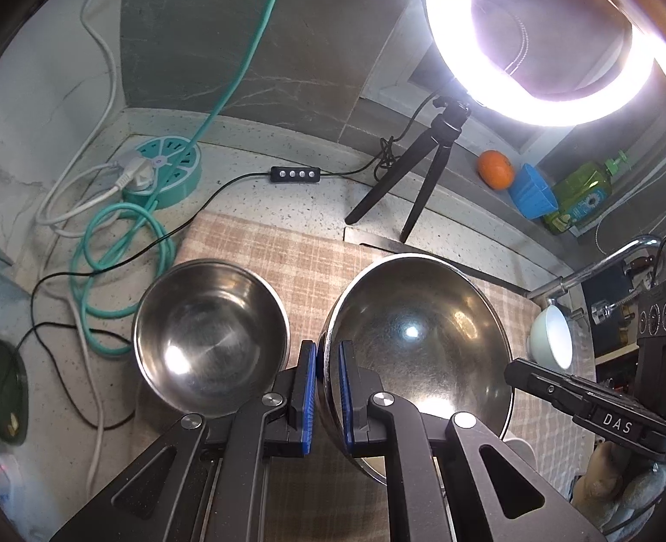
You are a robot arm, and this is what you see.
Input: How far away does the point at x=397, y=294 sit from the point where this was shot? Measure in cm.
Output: About 17.1 centimetres.
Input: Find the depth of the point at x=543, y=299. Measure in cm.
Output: About 38.4 centimetres.
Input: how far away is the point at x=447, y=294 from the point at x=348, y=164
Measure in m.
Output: About 0.264 metres.
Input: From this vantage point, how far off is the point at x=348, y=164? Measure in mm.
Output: About 369 millimetres.
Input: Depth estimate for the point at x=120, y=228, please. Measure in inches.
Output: About 9.5 inches.
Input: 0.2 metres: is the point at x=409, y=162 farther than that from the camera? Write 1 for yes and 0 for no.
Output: 1
